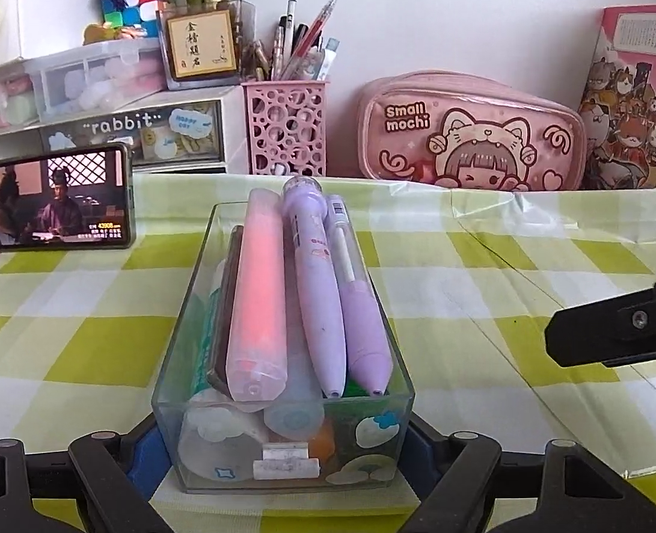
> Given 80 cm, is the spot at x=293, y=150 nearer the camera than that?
yes
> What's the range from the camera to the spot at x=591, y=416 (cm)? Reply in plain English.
Estimated at 16.1 cm.
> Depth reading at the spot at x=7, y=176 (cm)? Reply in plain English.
It's roughly 28.4 cm from the lens.
